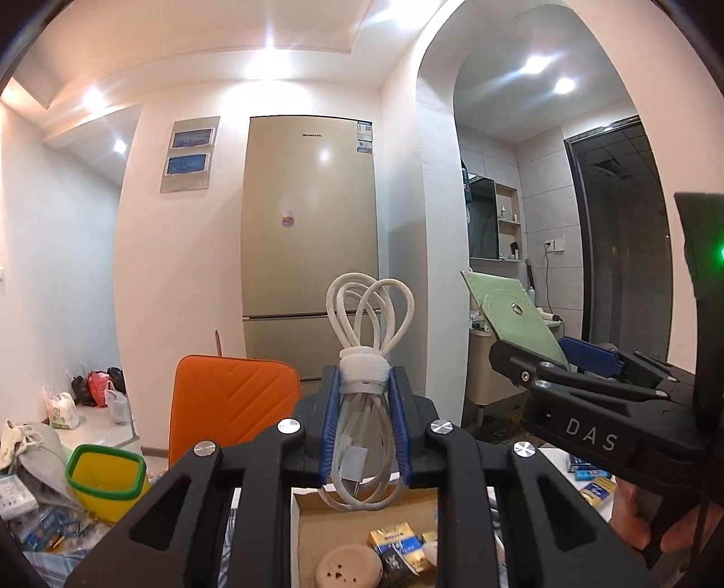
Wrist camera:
(1) Suppose the image is cut in two down the middle and only the right piece is saved. Is the pouch at (520, 317) in the saved piece?
Solution: Yes
(2) To put the pouch at (520, 317) at the image centre by turning the camera, should the camera turn left or right?
Solution: Right
